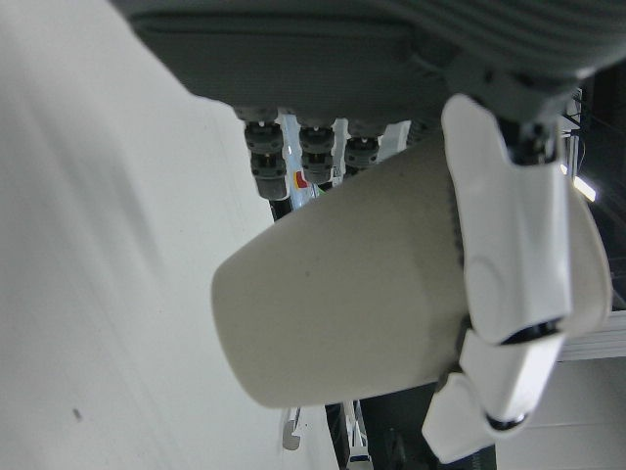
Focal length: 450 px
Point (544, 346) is 0.194 m above the work surface.
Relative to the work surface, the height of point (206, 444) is 0.000 m.
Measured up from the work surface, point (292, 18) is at 0.159 m.
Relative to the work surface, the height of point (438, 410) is 0.175 m.
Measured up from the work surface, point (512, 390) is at 0.189 m.
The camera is 0.171 m above the work surface.
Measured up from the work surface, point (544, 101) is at 0.195 m.
